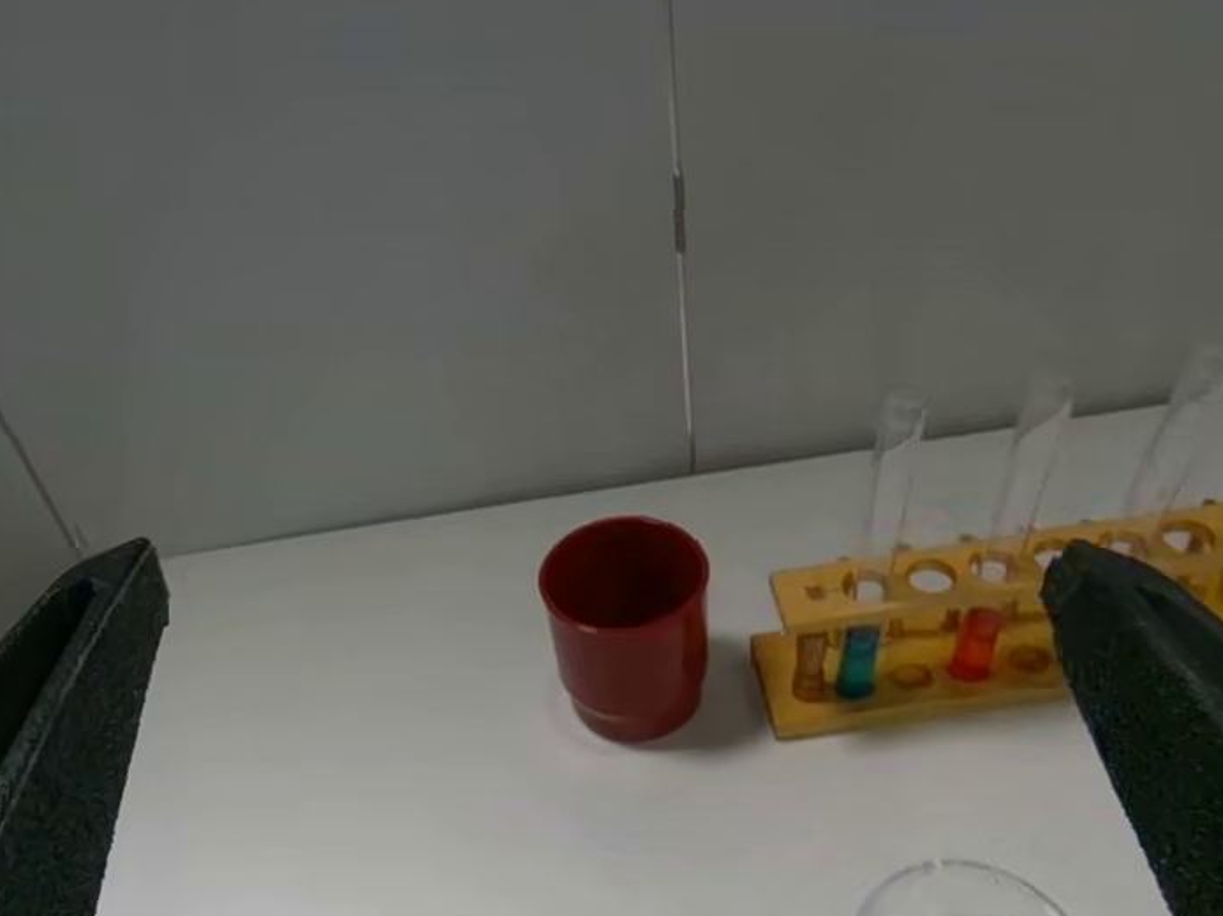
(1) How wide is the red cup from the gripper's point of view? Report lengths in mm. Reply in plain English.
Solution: It measures about 72 millimeters.
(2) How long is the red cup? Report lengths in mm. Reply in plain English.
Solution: My estimate is 112 millimeters.
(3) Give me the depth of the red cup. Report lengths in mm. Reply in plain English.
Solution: It's roughly 586 millimeters from the lens.
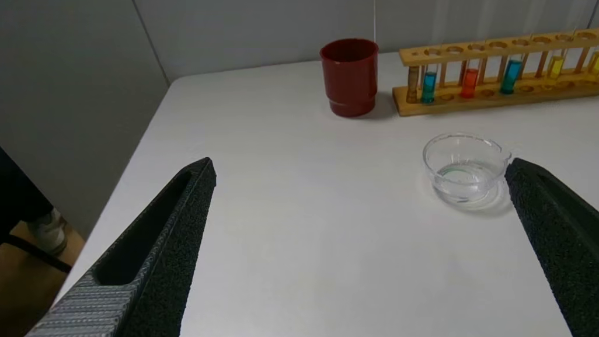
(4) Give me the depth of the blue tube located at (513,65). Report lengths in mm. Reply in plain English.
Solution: It's roughly 513 millimeters from the lens.
